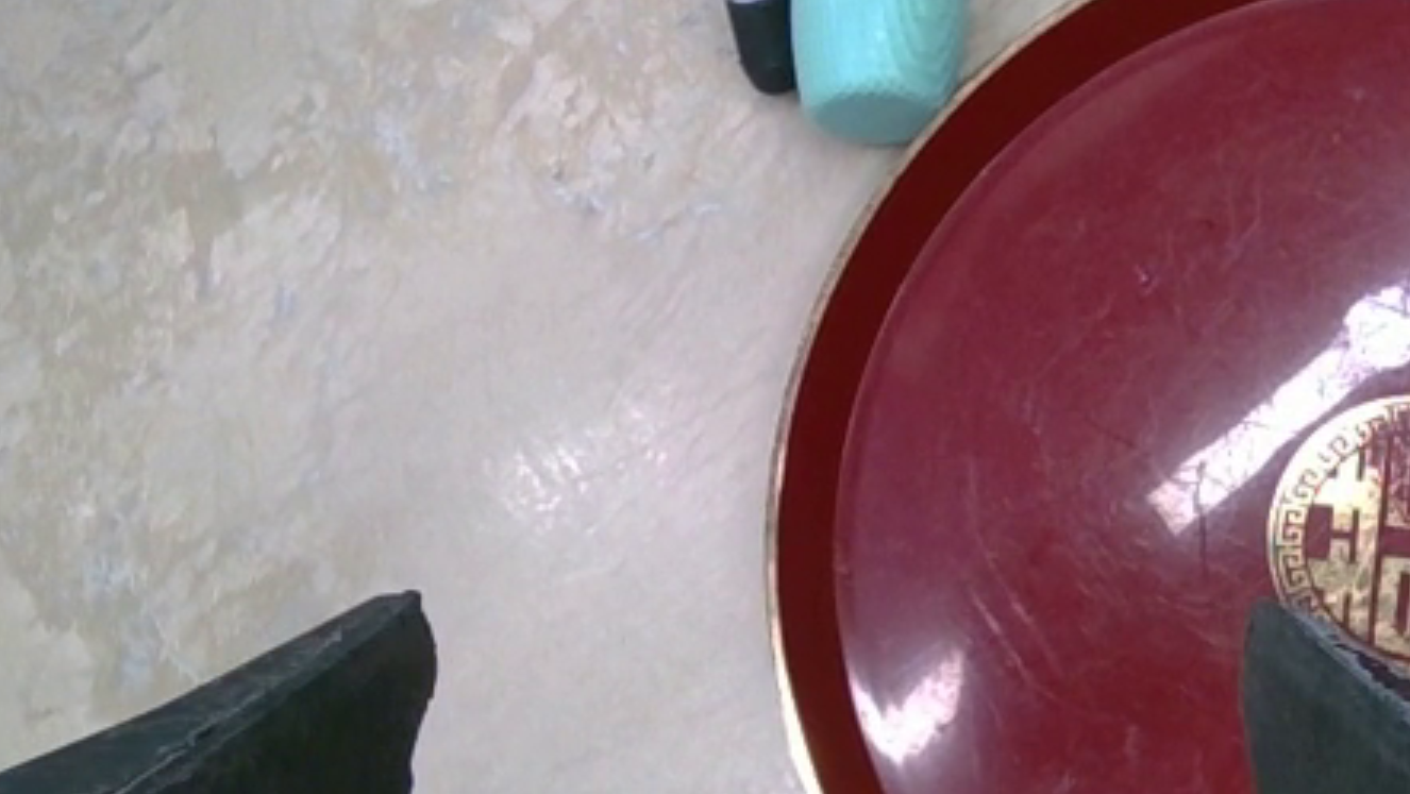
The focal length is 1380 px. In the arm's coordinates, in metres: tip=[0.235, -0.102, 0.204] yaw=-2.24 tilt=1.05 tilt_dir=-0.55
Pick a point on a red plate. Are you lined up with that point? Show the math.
Red plate: pixel (1070, 428)
Spot straight below the gripper: (1031, 652)
Offset right in the picture ≈ 0.010 m
Offset up in the picture ≈ 0.054 m
Picture right, in the arm's axes = (cos(yaw), sin(yaw)) = (cos(-2.24), sin(-2.24)) = (-0.620, -0.784)
Picture up, in the arm's axes = (-sin(yaw), cos(yaw)) = (0.784, -0.620)
Move = offset right × picture right + offset up × picture up = 0.010 × (-0.620, -0.784) + 0.054 × (0.784, -0.620) = (0.036, -0.041) m
Goal = tip + move = (0.235, -0.102) + (0.036, -0.041) = (0.271, -0.143) m
Length of the move = √(0.036² + (-0.041)²) = 0.055 m
Lined up (within 0.02 m)? 0.055 ≥ 0.02, so no
